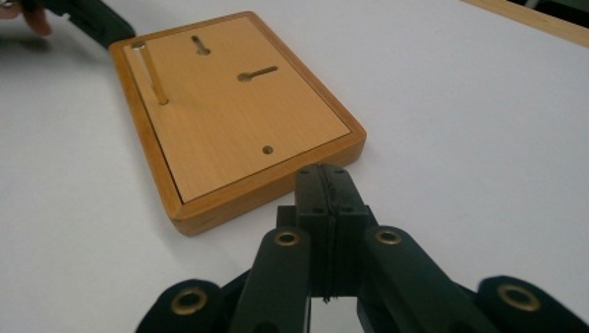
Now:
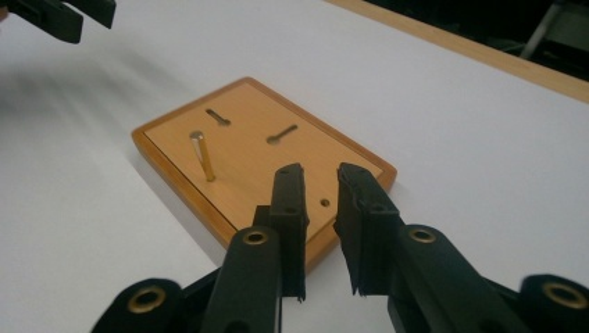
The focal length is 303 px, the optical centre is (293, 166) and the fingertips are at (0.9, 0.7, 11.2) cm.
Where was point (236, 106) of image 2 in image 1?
[225, 37]
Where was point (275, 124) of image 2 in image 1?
[256, 62]
